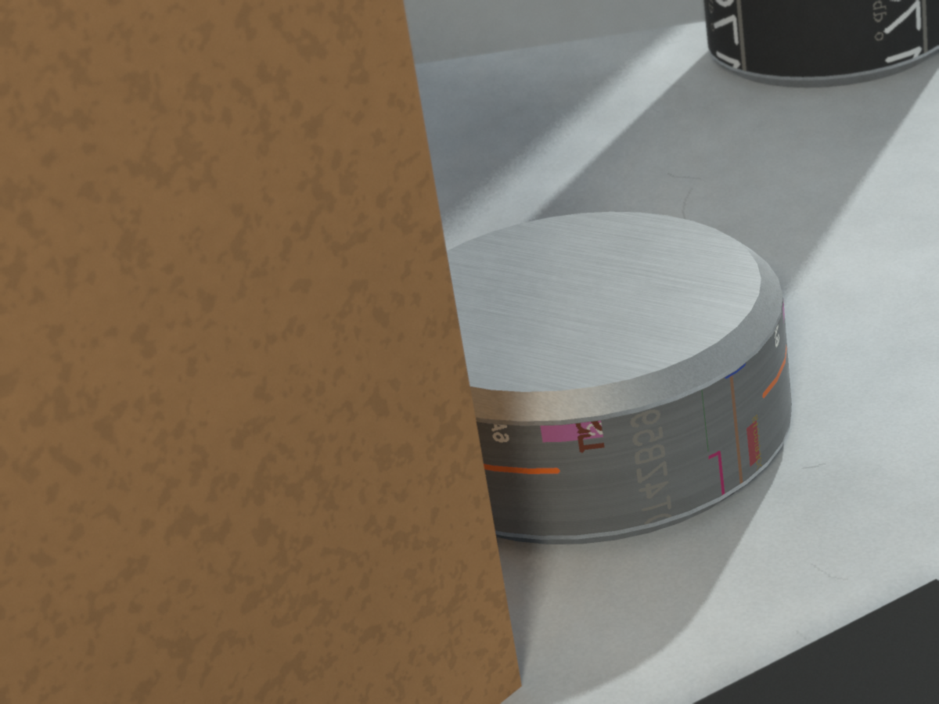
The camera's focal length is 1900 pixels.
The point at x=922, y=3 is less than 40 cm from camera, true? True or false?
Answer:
False
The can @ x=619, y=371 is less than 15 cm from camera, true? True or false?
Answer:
False
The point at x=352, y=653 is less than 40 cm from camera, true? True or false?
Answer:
True
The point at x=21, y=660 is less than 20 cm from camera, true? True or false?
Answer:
False
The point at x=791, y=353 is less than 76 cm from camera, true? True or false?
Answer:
True
